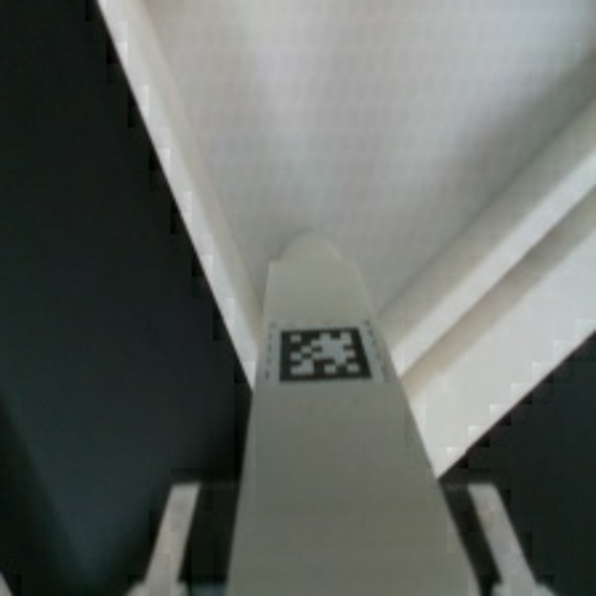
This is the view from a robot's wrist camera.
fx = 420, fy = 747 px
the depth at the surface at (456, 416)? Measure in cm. 15.5 cm
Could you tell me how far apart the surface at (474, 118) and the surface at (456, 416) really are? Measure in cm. 6.4 cm
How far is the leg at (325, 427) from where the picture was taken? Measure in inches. 2.9 in
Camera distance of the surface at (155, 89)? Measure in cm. 13.8 cm
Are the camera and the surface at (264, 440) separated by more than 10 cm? No
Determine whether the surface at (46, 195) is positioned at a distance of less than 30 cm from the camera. Yes
